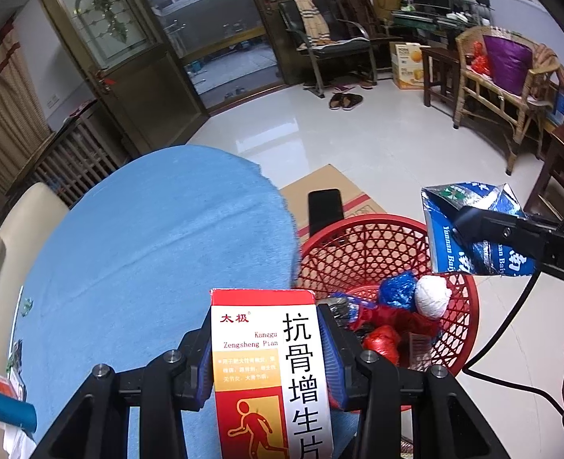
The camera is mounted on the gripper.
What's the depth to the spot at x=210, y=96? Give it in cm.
I'd estimate 243 cm.
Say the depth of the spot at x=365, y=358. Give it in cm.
Depth: 7 cm.
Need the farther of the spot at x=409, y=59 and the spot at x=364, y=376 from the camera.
Farther: the spot at x=409, y=59
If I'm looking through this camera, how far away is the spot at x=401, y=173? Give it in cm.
About 111 cm.
